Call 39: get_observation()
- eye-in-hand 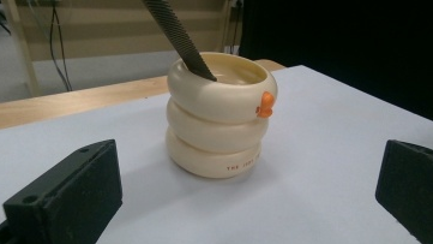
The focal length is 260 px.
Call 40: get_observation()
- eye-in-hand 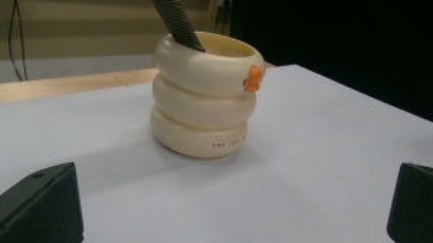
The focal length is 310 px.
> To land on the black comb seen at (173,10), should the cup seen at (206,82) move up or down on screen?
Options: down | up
up
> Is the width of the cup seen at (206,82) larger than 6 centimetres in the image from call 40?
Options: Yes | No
Yes
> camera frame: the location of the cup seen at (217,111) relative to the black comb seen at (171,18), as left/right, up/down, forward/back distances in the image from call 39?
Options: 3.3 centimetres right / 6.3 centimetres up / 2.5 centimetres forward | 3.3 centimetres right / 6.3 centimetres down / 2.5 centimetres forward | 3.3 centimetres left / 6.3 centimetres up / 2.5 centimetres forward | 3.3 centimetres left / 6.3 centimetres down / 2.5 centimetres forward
3.3 centimetres right / 6.3 centimetres down / 2.5 centimetres forward
